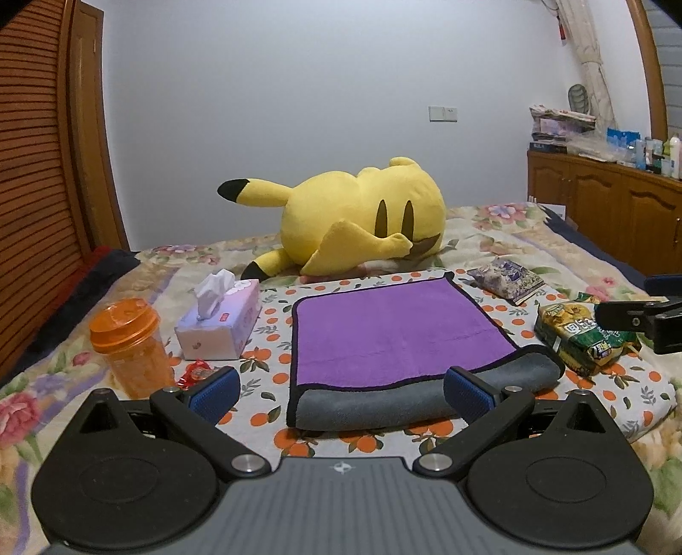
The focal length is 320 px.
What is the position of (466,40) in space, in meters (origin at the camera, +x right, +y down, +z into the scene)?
(0.727, -1.513, 1.318)

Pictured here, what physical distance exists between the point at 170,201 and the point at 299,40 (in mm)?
1167

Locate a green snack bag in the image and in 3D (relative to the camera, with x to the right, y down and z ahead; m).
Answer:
(584, 337), at (0.302, 0.053, 0.312)

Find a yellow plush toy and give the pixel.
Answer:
[362,221]

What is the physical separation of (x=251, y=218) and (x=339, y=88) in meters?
0.88

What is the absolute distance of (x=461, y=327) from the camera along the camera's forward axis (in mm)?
433

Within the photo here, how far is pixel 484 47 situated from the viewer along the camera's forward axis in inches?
52.52

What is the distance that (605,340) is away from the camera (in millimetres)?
301

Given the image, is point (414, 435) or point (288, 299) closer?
point (414, 435)

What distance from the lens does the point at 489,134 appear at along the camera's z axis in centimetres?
158.8

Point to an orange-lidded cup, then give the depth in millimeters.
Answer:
[132, 346], 247 millimeters

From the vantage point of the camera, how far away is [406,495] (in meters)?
0.05

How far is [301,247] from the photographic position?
67.3 cm

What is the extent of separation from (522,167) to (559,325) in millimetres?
1809

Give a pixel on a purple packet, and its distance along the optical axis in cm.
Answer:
(507, 279), 50.3 cm

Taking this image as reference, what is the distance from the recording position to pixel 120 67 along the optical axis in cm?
115.8

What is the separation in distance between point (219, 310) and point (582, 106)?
2319 millimetres

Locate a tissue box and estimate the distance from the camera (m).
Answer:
(222, 325), 0.395 m

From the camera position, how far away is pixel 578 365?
0.31 metres

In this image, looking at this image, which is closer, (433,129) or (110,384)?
(110,384)

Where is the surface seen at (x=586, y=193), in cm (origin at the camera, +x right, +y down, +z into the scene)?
(124.2, -52.5, 121.2)

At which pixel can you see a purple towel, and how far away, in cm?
(392, 333), 43.7 cm
